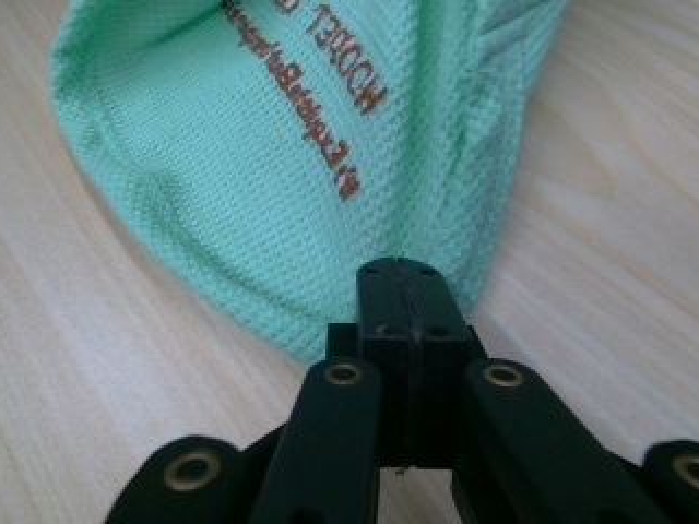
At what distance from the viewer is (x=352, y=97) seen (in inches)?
4.78

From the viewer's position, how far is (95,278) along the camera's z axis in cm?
12.7

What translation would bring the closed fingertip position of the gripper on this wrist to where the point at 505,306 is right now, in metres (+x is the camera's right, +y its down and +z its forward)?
(0.030, 0.004, 0.003)

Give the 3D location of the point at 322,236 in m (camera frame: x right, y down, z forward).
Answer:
(-0.006, -0.006, 0.105)

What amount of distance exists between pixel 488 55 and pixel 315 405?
9.6 cm

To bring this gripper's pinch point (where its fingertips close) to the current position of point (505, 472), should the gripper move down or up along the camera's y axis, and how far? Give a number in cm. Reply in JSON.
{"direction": "down", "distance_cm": 1.8}

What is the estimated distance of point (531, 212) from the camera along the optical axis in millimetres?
122

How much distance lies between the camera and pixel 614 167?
0.13 metres

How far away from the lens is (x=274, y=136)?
0.12 metres

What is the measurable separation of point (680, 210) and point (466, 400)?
93 mm

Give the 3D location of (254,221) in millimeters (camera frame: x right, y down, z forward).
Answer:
(-22, -9, 111)

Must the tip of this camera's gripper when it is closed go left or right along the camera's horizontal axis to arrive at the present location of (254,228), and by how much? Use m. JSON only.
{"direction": "left", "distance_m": 0.030}

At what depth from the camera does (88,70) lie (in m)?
0.14

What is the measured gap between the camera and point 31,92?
0.16 m

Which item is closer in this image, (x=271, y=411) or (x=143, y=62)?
(x=271, y=411)

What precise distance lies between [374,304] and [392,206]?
2.9 centimetres

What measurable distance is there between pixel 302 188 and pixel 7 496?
3.87 inches

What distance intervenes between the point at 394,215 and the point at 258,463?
0.195 ft

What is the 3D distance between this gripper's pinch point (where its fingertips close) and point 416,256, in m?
0.01

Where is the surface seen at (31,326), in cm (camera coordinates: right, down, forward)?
(-8.4, 1.7, 12.4)

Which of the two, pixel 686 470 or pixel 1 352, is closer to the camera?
pixel 686 470

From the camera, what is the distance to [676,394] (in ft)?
0.34

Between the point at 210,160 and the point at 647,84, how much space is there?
12.6cm

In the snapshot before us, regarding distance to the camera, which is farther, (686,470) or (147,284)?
(147,284)

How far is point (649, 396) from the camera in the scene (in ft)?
0.34

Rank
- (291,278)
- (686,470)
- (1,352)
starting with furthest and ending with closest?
(1,352) > (291,278) > (686,470)

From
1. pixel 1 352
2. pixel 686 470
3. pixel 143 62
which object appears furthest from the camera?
pixel 143 62
